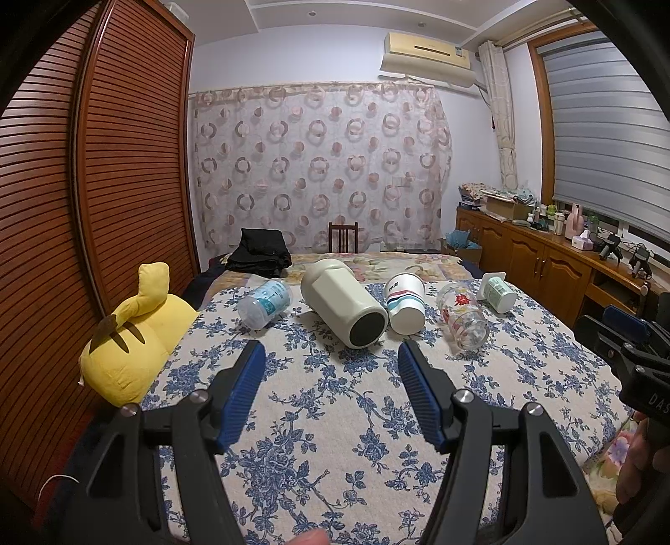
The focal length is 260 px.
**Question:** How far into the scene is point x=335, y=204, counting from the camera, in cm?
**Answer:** 209.1 cm

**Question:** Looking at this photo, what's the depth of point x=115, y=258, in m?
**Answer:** 0.617 m

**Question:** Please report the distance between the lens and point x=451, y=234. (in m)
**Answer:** 1.981 m

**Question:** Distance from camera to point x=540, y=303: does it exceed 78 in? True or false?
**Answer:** False

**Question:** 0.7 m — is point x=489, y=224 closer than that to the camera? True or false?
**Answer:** False

